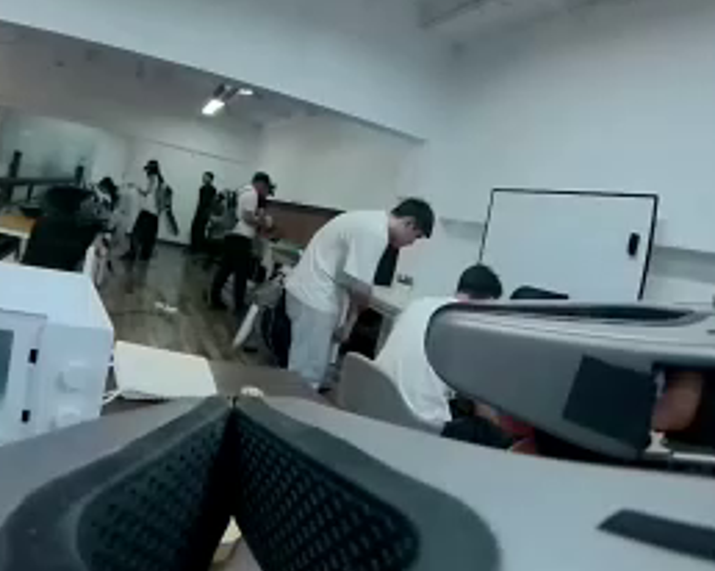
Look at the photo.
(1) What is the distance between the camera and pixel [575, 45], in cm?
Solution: Around 267.0 centimeters.
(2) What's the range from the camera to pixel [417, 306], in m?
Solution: Around 1.905 meters.
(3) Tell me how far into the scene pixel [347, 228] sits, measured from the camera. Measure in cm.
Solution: Around 199.5 centimeters.
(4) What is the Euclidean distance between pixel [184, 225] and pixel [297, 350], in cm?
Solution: Around 340.2 centimeters.
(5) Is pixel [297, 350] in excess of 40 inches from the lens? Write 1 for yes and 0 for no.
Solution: 1
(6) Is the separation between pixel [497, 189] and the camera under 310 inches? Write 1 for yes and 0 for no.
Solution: 1
